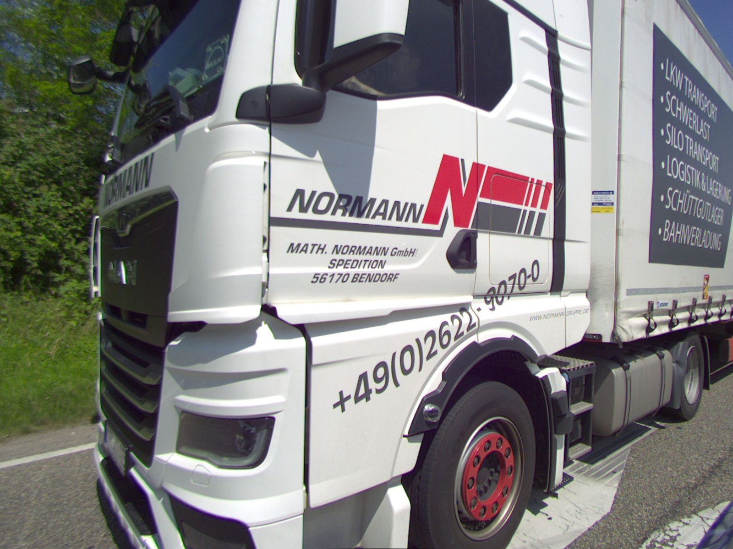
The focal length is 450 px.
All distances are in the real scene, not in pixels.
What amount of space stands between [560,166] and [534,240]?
51cm

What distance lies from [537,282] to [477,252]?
0.86m

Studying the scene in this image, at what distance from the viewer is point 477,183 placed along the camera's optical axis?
2.02 meters

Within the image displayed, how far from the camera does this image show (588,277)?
3068 mm

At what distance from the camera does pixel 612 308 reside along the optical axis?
3.34 m

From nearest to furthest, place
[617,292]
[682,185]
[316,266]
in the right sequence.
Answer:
[316,266]
[617,292]
[682,185]

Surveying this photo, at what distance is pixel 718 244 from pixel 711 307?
0.67 m

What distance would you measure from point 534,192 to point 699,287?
3.06 m

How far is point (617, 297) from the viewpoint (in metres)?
3.33

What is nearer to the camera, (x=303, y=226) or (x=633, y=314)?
(x=303, y=226)

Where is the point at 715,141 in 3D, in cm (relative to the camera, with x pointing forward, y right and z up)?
(450, 358, 131)

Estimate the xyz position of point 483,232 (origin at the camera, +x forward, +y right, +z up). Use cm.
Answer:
(206, 54, 19)

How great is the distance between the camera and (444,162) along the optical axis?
1.82 meters

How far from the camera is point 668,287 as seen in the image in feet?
12.7

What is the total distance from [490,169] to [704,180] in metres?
3.33

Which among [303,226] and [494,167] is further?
[494,167]

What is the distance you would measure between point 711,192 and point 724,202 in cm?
59

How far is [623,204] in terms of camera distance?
3.32 m

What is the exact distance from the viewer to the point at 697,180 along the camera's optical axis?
161 inches

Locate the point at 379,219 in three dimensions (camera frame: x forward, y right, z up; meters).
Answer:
(1.78, 0.05, 0.21)

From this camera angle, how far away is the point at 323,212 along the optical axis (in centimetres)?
201

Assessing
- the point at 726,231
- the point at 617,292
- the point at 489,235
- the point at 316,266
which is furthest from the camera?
the point at 726,231

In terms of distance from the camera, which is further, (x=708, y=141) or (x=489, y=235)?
(x=708, y=141)
